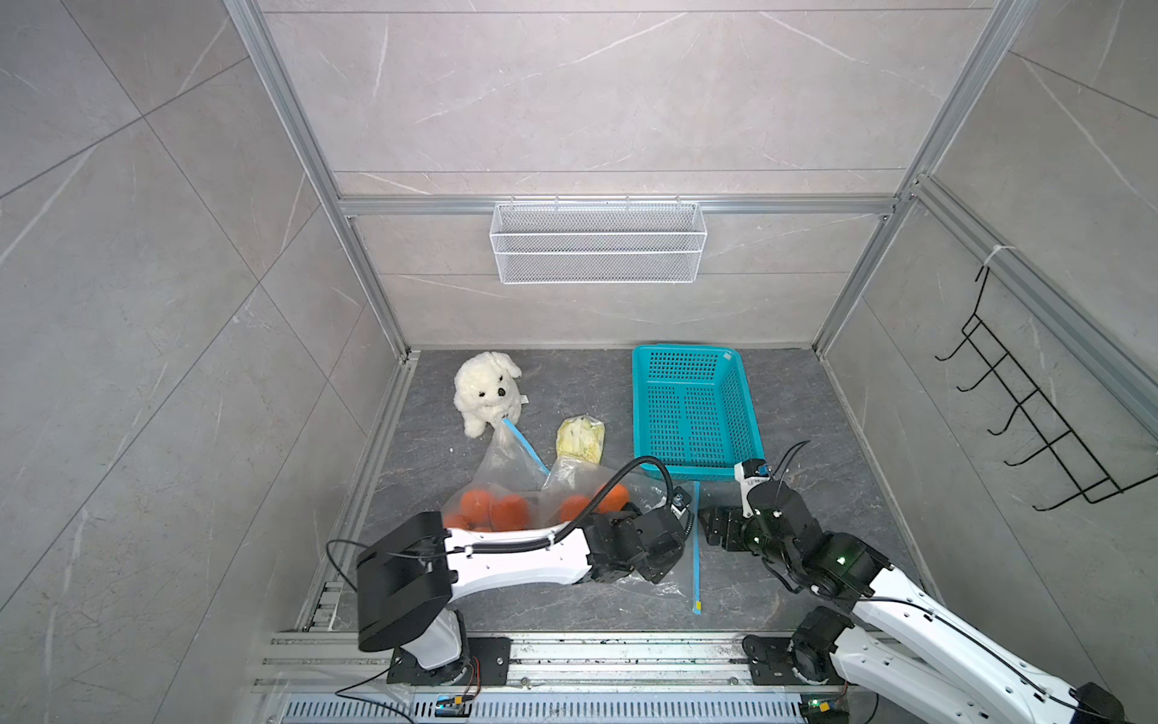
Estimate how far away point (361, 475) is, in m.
1.040
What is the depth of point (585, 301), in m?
1.147
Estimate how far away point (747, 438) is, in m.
0.946
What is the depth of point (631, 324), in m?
1.209
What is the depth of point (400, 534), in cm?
46.6
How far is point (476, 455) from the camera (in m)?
1.020
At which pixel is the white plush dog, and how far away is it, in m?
(487, 391), 0.916 m
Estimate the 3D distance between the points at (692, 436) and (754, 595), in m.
0.354
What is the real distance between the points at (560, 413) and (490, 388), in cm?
23.2
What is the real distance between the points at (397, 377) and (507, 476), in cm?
49.3
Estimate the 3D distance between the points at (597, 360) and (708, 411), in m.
0.328
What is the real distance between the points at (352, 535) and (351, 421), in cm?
26.5
